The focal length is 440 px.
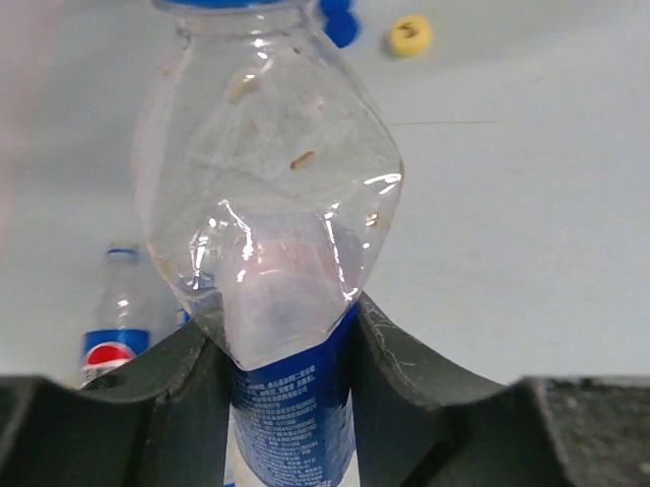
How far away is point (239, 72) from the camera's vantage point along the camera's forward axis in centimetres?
8.6

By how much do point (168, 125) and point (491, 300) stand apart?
250mm

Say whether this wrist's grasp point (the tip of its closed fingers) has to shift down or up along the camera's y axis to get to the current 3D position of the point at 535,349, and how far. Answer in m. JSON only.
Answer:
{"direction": "down", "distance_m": 0.047}

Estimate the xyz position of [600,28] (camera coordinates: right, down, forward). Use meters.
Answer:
(0.179, -0.140, 0.291)

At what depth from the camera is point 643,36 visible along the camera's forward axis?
28.0 cm

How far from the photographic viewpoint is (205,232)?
9.3cm

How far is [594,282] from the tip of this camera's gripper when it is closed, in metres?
0.207

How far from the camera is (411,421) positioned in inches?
2.22

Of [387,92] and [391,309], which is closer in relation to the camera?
[391,309]

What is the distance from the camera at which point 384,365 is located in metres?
0.084

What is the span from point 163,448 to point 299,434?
0.066 m

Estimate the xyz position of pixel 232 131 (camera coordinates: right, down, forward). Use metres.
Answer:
(-0.020, -0.024, 0.091)

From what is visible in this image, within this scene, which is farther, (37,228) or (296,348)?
(37,228)

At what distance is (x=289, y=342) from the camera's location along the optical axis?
0.334ft

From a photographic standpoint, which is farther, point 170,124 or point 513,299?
point 513,299

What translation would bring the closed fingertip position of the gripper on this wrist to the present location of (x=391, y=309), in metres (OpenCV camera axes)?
(0.058, 0.030, 0.168)

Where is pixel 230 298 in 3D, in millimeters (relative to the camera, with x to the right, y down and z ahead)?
(-21, 12, 95)

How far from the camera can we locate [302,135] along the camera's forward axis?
3.73 inches

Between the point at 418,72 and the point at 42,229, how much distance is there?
1.586ft

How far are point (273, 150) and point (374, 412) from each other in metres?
0.057

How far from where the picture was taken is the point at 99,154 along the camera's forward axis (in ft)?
1.655

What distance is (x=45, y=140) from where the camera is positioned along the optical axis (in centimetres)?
56.6

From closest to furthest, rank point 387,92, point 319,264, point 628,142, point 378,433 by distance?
1. point 378,433
2. point 319,264
3. point 628,142
4. point 387,92

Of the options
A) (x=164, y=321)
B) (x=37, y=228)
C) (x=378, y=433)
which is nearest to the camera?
(x=378, y=433)

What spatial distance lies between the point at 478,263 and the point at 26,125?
24.93 inches

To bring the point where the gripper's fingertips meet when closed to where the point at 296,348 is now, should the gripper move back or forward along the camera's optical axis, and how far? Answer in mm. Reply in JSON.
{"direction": "back", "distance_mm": 46}

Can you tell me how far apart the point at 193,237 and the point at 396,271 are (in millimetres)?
242
